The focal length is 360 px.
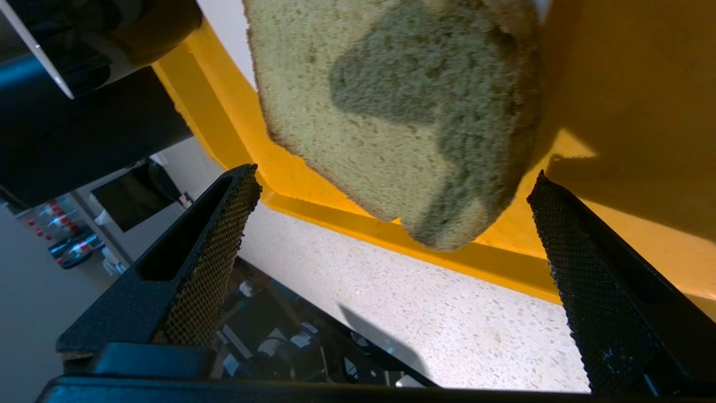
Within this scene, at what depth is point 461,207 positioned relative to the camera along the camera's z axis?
11.0 cm

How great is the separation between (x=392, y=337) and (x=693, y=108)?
11.50 inches

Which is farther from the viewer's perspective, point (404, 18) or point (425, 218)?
point (425, 218)

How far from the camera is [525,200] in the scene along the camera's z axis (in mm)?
136

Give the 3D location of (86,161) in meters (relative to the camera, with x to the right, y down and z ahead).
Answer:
(-0.238, -0.035, 0.311)

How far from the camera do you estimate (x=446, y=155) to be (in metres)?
0.104

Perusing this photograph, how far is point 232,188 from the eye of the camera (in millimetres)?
105

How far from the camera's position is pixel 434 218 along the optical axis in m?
0.123

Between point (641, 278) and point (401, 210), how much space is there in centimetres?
7.3

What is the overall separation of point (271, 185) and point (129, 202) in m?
0.530

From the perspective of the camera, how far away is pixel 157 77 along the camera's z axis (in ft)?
1.039

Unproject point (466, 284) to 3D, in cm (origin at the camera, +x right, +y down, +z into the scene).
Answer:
(6.0, 4.6, 20.0)

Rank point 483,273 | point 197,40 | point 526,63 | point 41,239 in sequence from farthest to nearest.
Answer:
point 41,239 > point 197,40 > point 483,273 > point 526,63

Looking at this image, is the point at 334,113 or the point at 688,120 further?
the point at 334,113

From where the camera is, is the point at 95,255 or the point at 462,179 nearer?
the point at 462,179

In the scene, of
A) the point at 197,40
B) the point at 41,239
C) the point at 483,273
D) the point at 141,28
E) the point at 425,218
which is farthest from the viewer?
the point at 41,239

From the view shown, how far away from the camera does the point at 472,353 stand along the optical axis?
0.794ft

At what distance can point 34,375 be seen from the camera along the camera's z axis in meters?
1.024

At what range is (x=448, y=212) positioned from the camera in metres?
0.115

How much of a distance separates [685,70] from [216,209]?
0.396ft

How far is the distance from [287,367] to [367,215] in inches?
18.01

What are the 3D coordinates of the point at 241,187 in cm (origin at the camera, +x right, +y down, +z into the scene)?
(-3.6, -0.4, 11.1)
